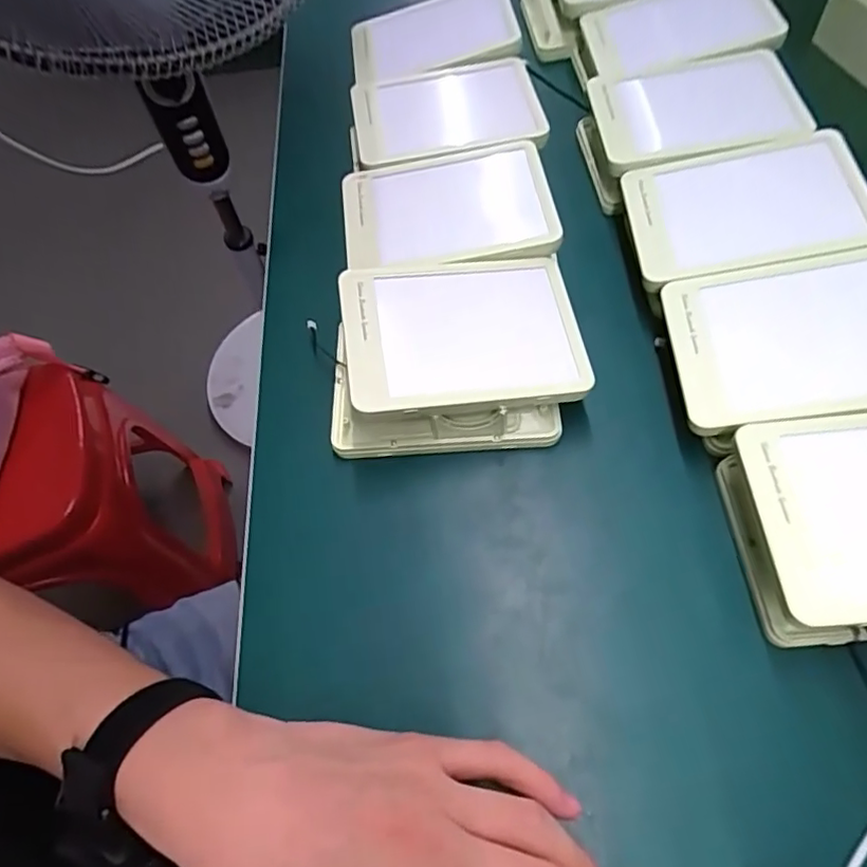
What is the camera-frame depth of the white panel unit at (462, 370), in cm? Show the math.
Edges: (335, 371), (594, 373)
Actual span across the view ≈ 15.5 cm
Apparent span = √((594 − 335)² + (373 − 371)²) = 259 px
Focal length ≈ 600 px
Distance from the camera = focal length × actual span / apparent span = 600 × 15.5 / 259 = 35.9 cm
